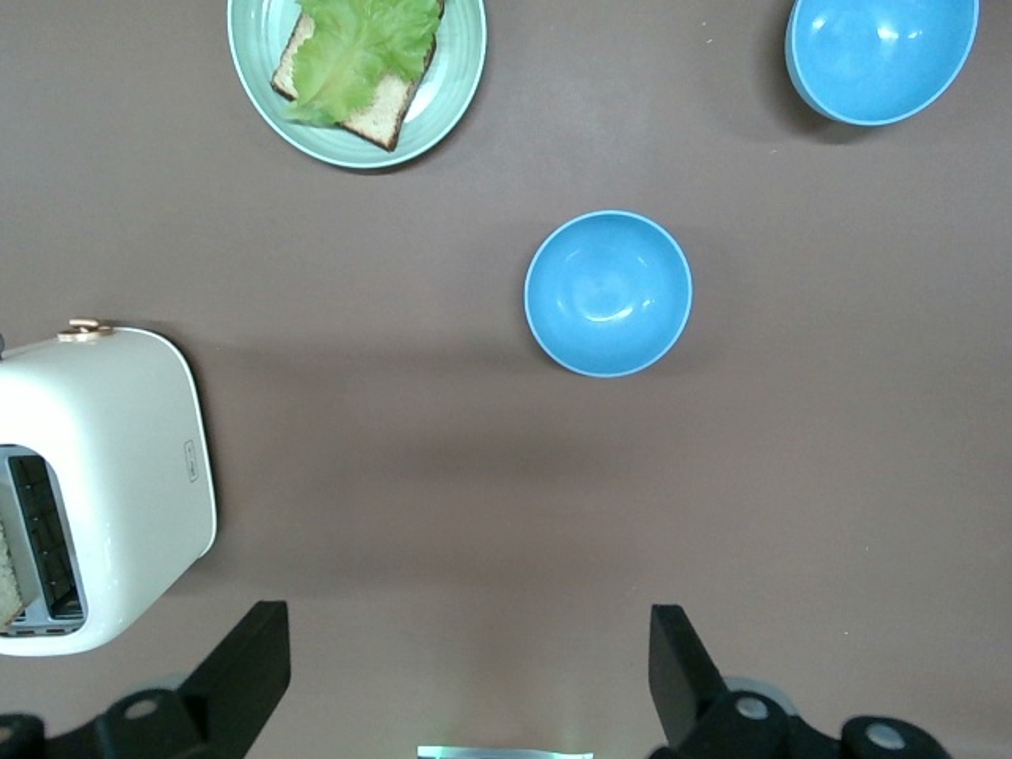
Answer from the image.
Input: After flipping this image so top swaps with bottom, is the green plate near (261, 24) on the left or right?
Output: left
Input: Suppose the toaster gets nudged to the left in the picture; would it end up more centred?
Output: no
